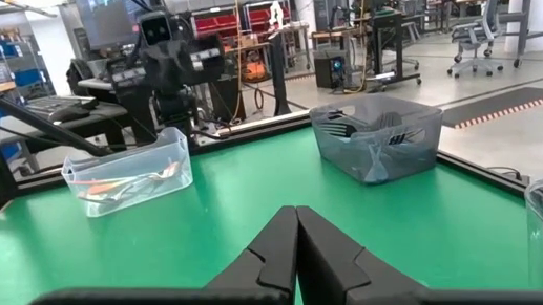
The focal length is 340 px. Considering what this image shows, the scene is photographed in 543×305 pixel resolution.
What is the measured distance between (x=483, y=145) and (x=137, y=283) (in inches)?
114.07

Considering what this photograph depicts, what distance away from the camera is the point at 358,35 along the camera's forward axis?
15.639 ft

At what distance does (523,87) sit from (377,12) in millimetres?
1973

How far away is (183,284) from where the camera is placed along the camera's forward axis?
1.136 ft

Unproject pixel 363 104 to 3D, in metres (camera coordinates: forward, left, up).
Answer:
(0.662, -0.177, 0.092)

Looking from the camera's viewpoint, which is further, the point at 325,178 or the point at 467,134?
the point at 467,134

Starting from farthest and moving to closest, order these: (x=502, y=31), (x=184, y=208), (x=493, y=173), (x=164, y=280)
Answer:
(x=502, y=31), (x=184, y=208), (x=493, y=173), (x=164, y=280)

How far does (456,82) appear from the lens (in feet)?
14.83

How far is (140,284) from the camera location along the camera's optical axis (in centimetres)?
35.4

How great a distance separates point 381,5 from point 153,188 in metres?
4.85

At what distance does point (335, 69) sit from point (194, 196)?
459.1 cm

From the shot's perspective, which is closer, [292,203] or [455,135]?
[292,203]

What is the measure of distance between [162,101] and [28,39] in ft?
14.50

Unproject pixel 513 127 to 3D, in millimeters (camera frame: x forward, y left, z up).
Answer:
(2872, -2015, 209)

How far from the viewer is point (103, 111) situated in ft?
3.74

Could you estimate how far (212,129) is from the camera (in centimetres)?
80.7

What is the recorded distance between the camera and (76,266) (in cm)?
39.9

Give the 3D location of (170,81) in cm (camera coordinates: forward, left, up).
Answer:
(53.1, 15.7, 11.1)

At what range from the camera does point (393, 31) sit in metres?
4.75

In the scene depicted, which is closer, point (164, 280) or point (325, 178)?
point (164, 280)

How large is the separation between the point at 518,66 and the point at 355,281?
592.1cm

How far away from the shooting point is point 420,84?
4.77 m

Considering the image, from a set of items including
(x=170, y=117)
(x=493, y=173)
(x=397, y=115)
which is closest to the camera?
(x=493, y=173)
